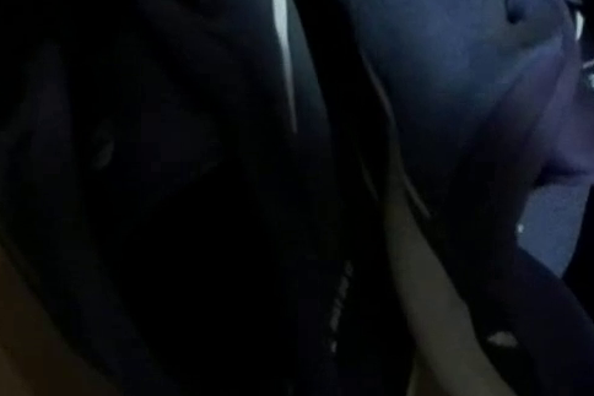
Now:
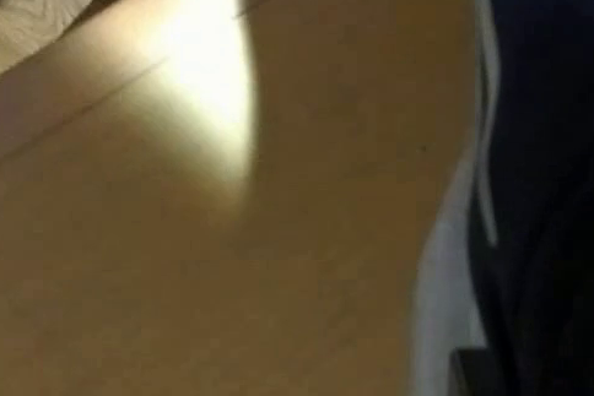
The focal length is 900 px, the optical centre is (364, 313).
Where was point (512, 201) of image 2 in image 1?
moved
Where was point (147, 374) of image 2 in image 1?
out of view
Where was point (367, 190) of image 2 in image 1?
out of view
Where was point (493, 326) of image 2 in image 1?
moved
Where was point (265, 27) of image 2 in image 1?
out of view
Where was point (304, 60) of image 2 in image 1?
out of view
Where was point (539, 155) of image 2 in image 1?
moved
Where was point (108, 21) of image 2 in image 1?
out of view
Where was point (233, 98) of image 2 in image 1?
out of view
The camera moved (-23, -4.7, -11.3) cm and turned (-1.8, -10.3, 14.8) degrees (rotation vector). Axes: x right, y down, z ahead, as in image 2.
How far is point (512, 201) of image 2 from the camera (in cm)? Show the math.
Match in image 1: it moved, so can't triangulate
Depth ≈ 13.0 cm
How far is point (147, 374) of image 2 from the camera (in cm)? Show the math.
Match in image 1: out of view, so can't triangulate
Depth ≈ 34.9 cm
